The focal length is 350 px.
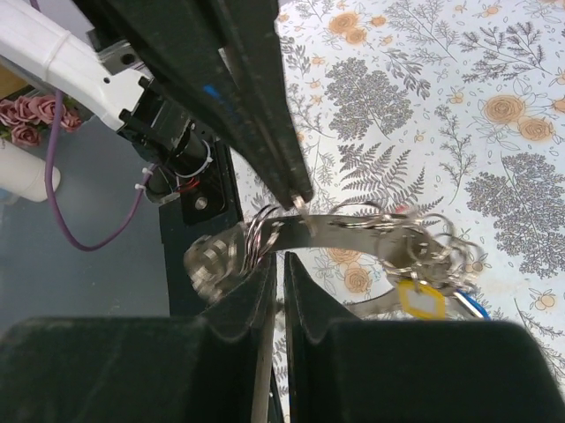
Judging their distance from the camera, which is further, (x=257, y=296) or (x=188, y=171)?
(x=188, y=171)

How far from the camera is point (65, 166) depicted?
0.67 metres

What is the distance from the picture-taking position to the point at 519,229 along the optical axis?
335mm

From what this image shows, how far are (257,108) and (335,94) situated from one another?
1.346 feet

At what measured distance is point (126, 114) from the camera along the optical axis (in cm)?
38.7

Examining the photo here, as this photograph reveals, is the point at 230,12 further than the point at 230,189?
No

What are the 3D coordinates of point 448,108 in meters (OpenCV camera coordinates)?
(0.199, -0.128, 0.414)

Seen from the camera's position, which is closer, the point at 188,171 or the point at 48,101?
the point at 188,171

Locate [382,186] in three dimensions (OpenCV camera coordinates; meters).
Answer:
(0.117, -0.034, 0.407)

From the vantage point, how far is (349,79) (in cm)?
48.8

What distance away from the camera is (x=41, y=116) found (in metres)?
0.66

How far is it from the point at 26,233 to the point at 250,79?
0.71 meters

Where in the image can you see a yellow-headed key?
[420,300]

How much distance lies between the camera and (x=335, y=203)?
1.380 ft

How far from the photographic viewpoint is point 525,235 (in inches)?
13.03

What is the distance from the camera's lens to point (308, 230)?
142mm

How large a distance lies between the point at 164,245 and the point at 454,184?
0.38 meters

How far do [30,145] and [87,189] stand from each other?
0.23 meters
